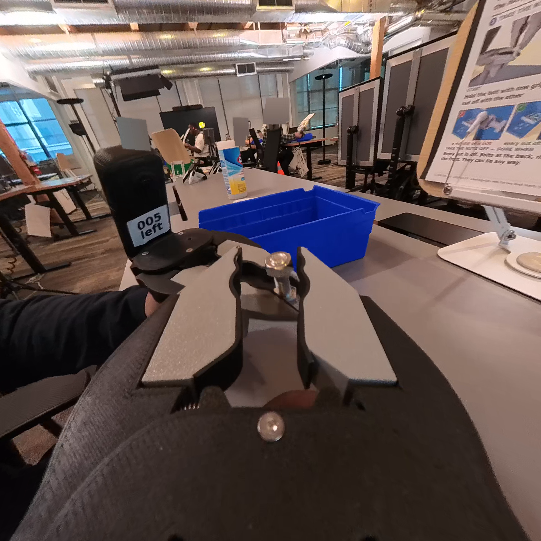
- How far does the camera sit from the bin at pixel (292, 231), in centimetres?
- ~33.5 cm.
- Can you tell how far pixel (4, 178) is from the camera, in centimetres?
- ~368.0 cm.
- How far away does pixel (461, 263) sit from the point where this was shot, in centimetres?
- ~36.8 cm.
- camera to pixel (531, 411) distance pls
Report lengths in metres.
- ~0.188 m.
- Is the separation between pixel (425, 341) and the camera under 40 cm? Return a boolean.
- True
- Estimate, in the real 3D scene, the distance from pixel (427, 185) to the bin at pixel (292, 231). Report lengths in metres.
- ~0.234 m.
